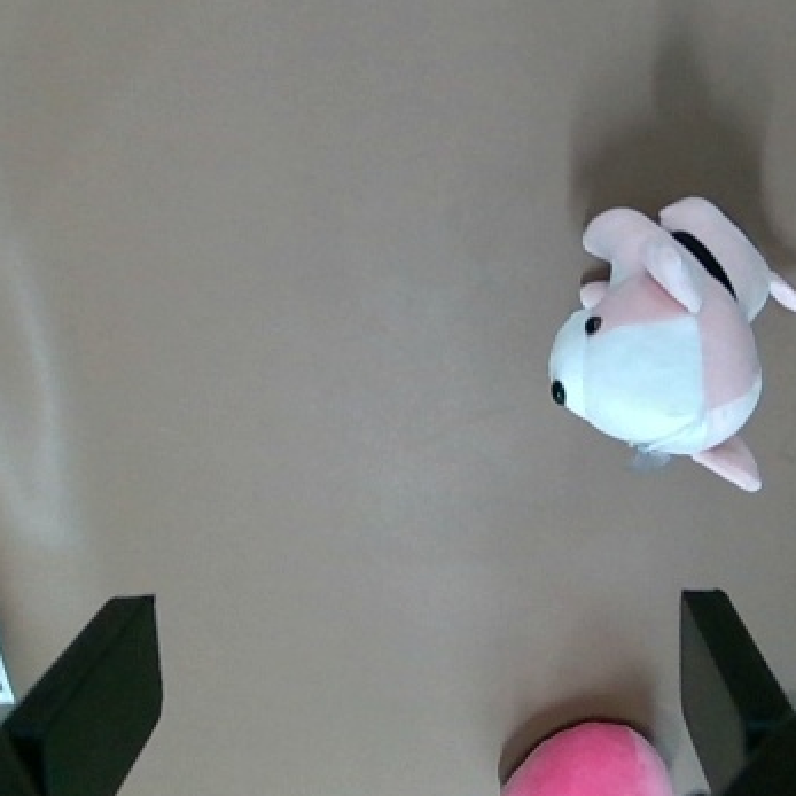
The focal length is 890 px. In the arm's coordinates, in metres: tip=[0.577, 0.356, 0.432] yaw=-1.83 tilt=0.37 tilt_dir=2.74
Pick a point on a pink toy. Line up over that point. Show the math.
Pink toy: pixel (652, 361)
Spot straight below the gripper: (489, 57)
Error right in the image ≈ 0.089 m
Error up in the image ≈ -0.121 m
Image right, in the arm's axes = (cos(yaw), sin(yaw)) = (cos(-1.83), sin(-1.83)) = (-0.256, -0.967)
Image up, in the arm's axes = (-sin(yaw), cos(yaw)) = (0.967, -0.256)
Move = error right × image right + error up × image up = 0.089 × (-0.256, -0.967) + (-0.121) × (0.967, -0.256) = (-0.140, -0.055) m
Target = tip + move = (0.577, 0.356) + (-0.140, -0.055) = (0.437, 0.301) m
Length of the move = √((-0.140)² + (-0.055)²) = 0.150 m
Lined up to begin with (within 0.02 m)? 0.150 ≥ 0.02, so no
